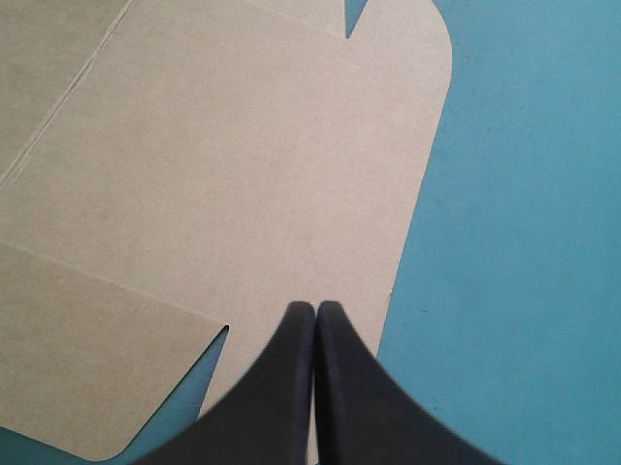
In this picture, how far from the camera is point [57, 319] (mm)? 303 millimeters.
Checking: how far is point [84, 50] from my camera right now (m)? 0.385 meters.
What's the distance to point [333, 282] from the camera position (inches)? 13.4 inches.
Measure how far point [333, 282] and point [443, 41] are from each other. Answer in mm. 260 millimeters.
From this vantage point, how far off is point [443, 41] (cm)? 45.1 centimeters.
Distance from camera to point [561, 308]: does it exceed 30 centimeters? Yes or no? Yes.
